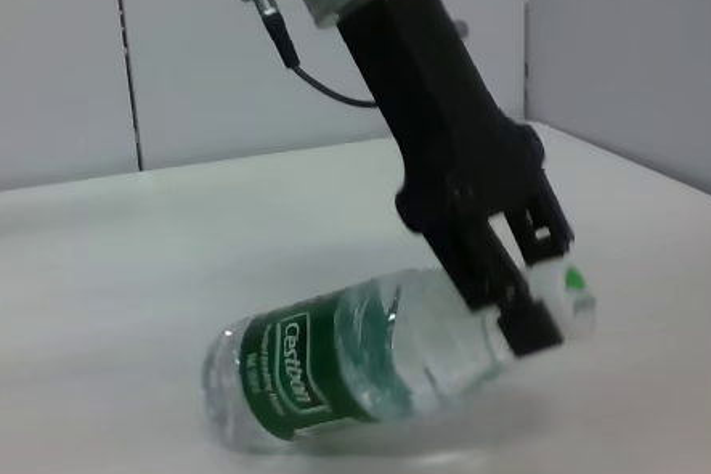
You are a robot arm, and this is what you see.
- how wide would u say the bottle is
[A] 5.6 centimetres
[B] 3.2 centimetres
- A
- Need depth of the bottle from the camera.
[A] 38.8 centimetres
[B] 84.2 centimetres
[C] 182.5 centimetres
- A
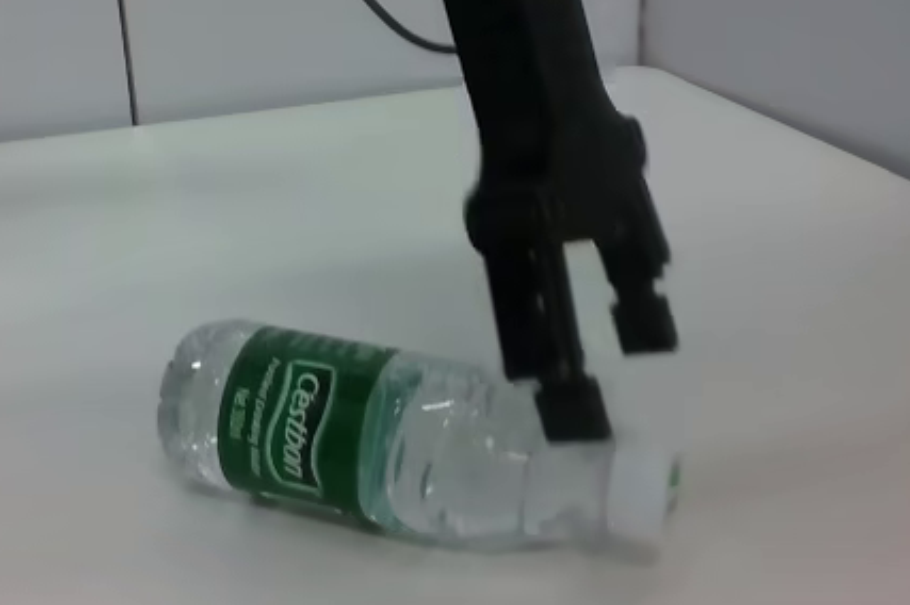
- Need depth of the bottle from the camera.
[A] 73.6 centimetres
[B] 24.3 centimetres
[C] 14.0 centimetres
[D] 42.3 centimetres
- D
